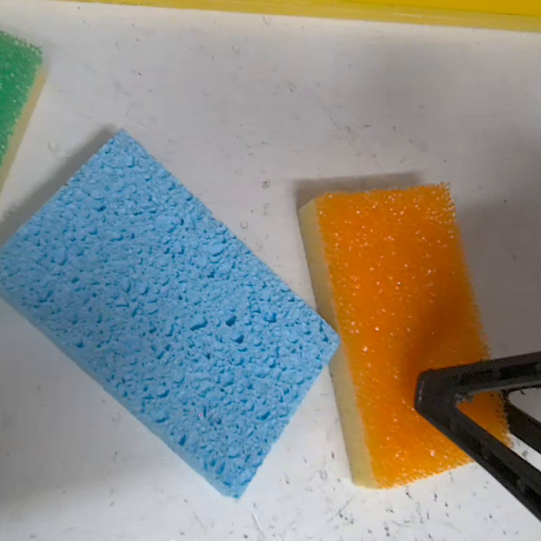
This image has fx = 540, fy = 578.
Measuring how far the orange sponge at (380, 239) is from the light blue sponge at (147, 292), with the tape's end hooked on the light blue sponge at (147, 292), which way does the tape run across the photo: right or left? right
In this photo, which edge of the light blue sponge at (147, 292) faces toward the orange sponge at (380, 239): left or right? right
